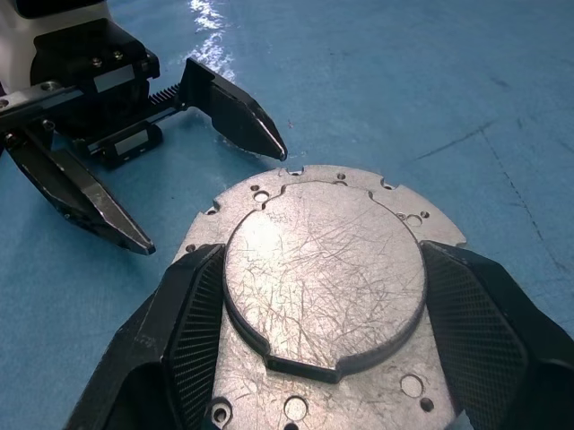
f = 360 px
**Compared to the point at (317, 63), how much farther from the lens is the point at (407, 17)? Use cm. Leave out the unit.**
4.1

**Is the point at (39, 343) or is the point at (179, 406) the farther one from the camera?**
point at (39, 343)

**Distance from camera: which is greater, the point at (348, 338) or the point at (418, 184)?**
point at (418, 184)

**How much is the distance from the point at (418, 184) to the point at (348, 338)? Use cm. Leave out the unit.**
11.2

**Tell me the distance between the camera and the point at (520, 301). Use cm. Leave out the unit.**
6.9

